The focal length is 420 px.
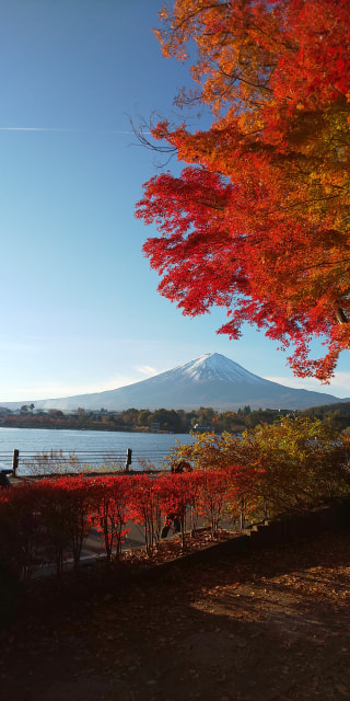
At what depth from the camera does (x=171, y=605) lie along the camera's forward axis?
4.06m

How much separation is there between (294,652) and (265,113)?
568 centimetres

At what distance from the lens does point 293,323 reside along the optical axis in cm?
1044

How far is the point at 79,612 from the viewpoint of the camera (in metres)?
3.79

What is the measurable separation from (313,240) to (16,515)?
503 cm

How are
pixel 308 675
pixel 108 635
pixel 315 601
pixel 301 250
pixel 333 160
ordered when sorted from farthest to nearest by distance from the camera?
pixel 301 250 > pixel 333 160 > pixel 315 601 > pixel 108 635 > pixel 308 675

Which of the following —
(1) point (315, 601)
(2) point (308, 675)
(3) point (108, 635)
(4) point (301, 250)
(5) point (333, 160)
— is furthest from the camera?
(4) point (301, 250)

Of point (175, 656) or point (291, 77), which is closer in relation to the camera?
point (175, 656)

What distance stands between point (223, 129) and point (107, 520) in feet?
17.9

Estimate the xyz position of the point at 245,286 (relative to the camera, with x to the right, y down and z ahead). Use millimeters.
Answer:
(1632, -1480, 9742)

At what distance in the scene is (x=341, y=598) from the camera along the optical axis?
4336mm

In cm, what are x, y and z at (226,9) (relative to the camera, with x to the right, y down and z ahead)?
(78, -510, 631)

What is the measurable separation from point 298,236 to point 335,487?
4.77m

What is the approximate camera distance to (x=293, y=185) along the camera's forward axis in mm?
5305

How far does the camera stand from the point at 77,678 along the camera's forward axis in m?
2.79

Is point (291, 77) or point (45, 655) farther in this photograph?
point (291, 77)

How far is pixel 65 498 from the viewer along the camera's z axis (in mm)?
3957

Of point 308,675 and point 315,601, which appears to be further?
point 315,601

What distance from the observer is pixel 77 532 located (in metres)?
4.06

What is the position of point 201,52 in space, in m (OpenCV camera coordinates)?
(0.45, -4.98, 7.03)

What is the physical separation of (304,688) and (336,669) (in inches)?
13.9

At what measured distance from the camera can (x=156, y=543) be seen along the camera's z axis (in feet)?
17.6

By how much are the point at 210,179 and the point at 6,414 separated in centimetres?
4508
